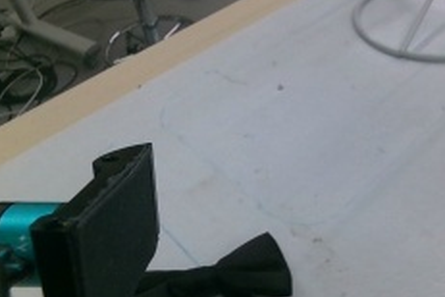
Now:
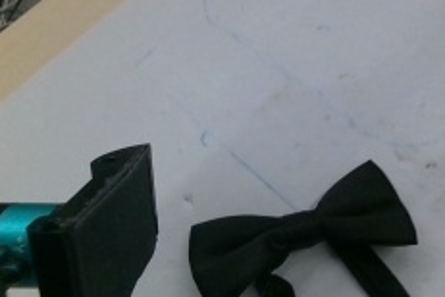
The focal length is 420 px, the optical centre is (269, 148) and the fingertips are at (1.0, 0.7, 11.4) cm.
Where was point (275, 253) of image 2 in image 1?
out of view
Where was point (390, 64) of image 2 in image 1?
[295, 164]
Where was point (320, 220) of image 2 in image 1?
[217, 273]
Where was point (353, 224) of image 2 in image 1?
[243, 277]
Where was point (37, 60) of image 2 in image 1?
[20, 149]
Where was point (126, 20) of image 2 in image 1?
[98, 122]
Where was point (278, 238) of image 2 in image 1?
[179, 285]
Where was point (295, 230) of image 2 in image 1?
[195, 280]
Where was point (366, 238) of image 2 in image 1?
[253, 288]
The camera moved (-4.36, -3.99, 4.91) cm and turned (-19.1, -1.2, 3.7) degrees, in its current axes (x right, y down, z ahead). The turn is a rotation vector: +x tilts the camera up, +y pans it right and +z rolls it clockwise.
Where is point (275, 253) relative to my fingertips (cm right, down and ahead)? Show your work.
In image 1: out of view, so can't triangulate
Depth by eye ≈ 17.8 cm
Right of the camera = (x - centre x) × depth / focal length = (275 - 269) × 17.8 / 420 = 0.3 cm
Down from the camera = (y - centre y) × depth / focal length = (253 - 148) × 17.8 / 420 = 4.5 cm
Offset = (right, down, depth) - fingertips = (0.3, 4.5, 17.8) - (1.0, 0.7, 11.4) = (-0.7, 3.8, 6.4) cm
If I closed now, would that point be between the fingertips? no
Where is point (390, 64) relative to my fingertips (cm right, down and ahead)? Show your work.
In image 1: (295, 164)
Lens distortion: small
With the camera's turn undone = (295, 164) rotated by (19.1, 1.2, -3.7) degrees = (302, 18)
Disparity in x = 302 - 390 = -88 px
Pixels from centre = 302 - 269 = 33 px
Depth = (focal length × move right - pixels from centre × move ahead) / disparity = (420 × (-4.36) - 33 × 4.91) / (-88) = (-1831.2 - 162.03) / (-88) = -1993.23 / (-88) = 22.7 cm
Right of the camera = (x - centre x) × depth / focal length = (390 - 269) × 22.7 / 420 = 6.5 cm
Down from the camera = (y - centre y) × depth / focal length = (64 - 148) × 22.7 / 420 = -4.5 cm
Offset = (right, down, depth) - fingertips = (6.5, -4.5, 22.7) - (1.0, 0.7, 11.4) = (5.5, -5.2, 11.3) cm
If I closed now, would that point be between the fingertips? no
